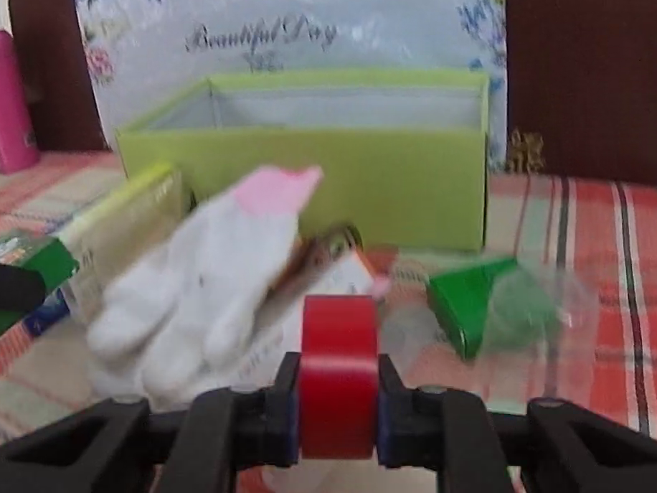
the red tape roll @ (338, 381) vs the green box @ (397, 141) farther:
the green box
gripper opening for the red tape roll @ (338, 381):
1.7 centimetres
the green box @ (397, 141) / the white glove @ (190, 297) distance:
16.6 centimetres
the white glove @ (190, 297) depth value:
23.7 centimetres
